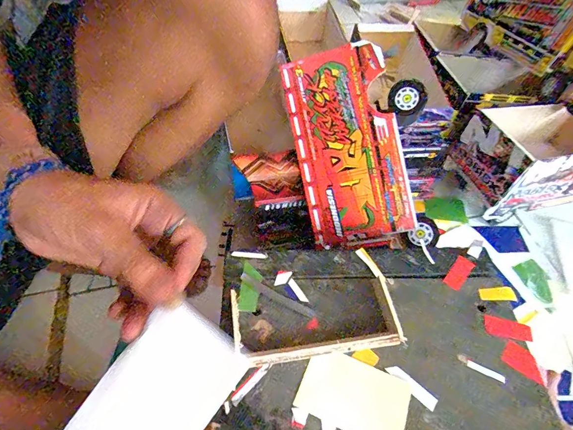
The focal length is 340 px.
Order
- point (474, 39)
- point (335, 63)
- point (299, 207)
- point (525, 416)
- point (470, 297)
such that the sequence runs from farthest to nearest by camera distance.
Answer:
point (474, 39) > point (299, 207) > point (335, 63) > point (470, 297) > point (525, 416)

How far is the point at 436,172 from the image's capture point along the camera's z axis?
592 millimetres

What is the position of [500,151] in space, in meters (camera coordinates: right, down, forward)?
(0.320, -0.095, 0.501)

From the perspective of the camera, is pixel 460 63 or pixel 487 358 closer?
pixel 487 358

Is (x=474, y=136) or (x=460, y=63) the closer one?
(x=474, y=136)

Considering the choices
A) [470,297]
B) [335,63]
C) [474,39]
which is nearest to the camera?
[470,297]

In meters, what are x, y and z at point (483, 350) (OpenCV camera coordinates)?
(0.177, 0.121, 0.302)

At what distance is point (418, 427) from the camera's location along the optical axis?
26.6 centimetres

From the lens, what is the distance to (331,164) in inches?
18.20

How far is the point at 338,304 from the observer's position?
1.062 feet

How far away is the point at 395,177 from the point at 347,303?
19.3 cm

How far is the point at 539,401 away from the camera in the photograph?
277mm

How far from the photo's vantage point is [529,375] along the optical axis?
0.952 feet

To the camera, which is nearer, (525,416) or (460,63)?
(525,416)

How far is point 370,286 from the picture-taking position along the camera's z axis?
33.3 cm

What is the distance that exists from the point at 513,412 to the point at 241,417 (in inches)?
8.59

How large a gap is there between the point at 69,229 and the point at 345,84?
355 mm

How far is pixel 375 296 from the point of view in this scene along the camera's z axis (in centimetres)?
32.8

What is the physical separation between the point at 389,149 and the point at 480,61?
48.3 centimetres

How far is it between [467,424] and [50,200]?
1.113ft

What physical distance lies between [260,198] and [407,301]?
25.1cm

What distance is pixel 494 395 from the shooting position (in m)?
0.279

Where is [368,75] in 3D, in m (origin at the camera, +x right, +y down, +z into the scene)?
(0.106, -0.179, 0.437)
